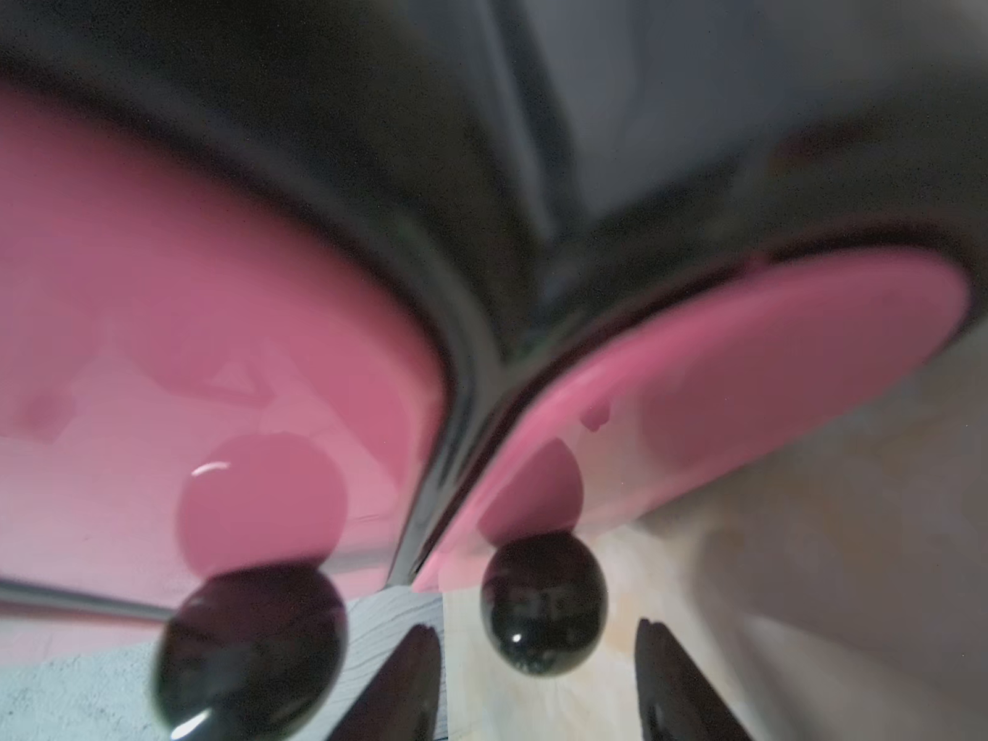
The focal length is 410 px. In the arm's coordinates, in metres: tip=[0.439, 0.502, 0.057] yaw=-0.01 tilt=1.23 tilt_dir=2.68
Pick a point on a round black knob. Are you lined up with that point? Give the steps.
Round black knob: pixel (252, 649)
Going straight down, the gripper lands at: (679, 597)
Gap right in the image ≈ 0.013 m (as if seen from straight overhead; perspective puts the point's pixel left of the landing spot)
Gap up in the image ≈ 0.014 m (as if seen from straight overhead; perspective puts the point's pixel below the landing spot)
Image right, in the arm's axes = (cos(yaw), sin(yaw)) = (cos(-0.01), sin(-0.01)) = (1.000, -0.010)
Image up, in the arm's axes = (-sin(yaw), cos(yaw)) = (0.010, 1.000)
Move = gap right × image right + gap up × image up = 0.013 × (1.000, -0.010) + 0.014 × (0.010, 1.000) = (0.013, 0.014) m
Goal = tip + move = (0.439, 0.502) + (0.013, 0.014) = (0.452, 0.516) m
Distance to move = √(0.013² + 0.014²) = 0.019 m
Lined up (within 0.02 m)? 0.019 < 0.02, so yes
